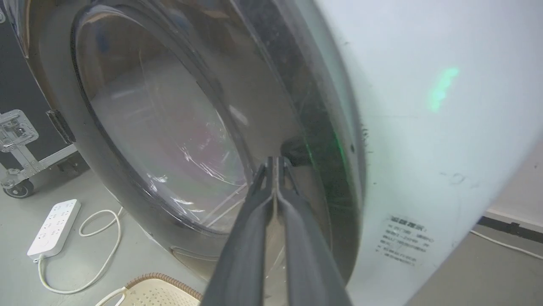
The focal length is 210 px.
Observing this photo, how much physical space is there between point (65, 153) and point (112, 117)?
0.864 meters

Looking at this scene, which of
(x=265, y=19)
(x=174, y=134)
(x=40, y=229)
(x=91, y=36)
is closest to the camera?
(x=265, y=19)

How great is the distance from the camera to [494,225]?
0.615 metres

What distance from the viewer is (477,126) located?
0.093 metres

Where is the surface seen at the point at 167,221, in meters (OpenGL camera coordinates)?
(-0.177, -0.121, -0.357)

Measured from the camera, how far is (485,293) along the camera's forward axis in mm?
495

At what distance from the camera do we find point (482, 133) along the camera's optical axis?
0.093 m

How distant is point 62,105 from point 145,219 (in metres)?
0.230

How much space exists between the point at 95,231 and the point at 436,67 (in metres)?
1.008

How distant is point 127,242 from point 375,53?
86.8 cm

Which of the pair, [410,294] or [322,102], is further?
[410,294]

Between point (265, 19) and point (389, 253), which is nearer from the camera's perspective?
point (265, 19)

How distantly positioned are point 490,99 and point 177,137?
1.066 ft

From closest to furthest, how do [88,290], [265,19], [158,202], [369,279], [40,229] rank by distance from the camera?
[265,19] → [369,279] → [158,202] → [88,290] → [40,229]

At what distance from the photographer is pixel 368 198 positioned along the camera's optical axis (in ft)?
0.474

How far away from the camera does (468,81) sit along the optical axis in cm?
8.7

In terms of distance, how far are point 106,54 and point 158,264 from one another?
0.612 m

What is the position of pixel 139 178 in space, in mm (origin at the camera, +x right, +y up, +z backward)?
(-236, -49, -371)

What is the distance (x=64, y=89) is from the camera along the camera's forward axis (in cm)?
29.0

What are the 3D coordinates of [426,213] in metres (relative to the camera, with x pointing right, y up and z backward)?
(0.098, -0.039, -0.127)

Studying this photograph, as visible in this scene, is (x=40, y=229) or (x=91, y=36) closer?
(x=91, y=36)

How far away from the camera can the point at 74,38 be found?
227 mm

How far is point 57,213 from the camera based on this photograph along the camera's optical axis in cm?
76.8
